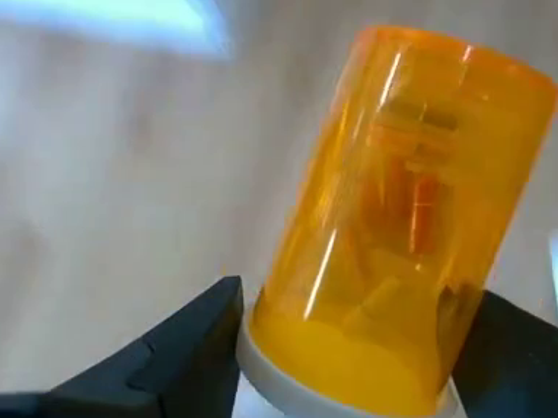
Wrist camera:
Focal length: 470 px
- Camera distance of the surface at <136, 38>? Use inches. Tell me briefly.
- The camera is 13.1 inches from the surface at <136, 38>.
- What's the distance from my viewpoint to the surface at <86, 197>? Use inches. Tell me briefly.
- 12.6 inches or so.
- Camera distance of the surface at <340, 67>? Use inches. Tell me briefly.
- Roughly 11.7 inches.
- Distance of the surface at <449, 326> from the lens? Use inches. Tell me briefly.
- Looks like 3.3 inches.
